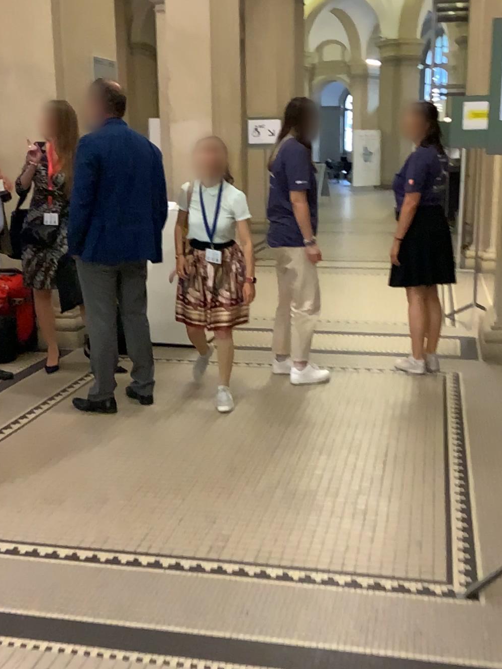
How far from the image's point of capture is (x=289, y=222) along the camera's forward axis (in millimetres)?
4727

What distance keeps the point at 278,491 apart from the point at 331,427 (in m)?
0.83

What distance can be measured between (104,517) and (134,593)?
0.57 meters

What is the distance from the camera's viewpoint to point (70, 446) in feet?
13.1

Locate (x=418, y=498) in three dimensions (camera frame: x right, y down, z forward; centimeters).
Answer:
(69, 68, 334)

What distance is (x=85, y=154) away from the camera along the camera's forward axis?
4.17 meters

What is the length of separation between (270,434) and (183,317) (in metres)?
0.97

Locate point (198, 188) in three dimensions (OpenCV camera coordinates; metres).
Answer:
(-0.29, -0.81, 4.47)

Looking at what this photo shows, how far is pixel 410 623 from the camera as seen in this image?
248cm

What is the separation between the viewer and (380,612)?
2.55 metres

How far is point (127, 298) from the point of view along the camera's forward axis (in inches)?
178

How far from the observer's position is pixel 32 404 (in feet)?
15.1

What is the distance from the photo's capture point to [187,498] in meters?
3.39

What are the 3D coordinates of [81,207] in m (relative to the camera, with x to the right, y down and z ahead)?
(-0.88, -0.66, 4.21)

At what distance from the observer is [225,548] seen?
2976 millimetres

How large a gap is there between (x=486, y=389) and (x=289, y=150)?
1.81 meters
